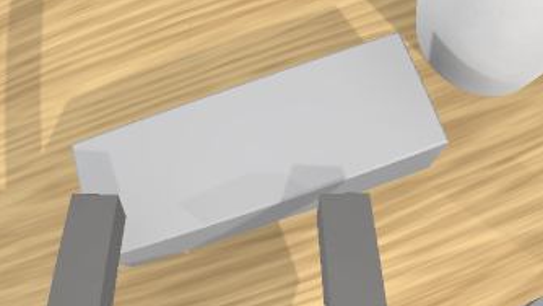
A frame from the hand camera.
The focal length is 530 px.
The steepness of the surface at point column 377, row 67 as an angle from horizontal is 0°.
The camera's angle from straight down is 16°.
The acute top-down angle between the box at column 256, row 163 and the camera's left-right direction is 18°.
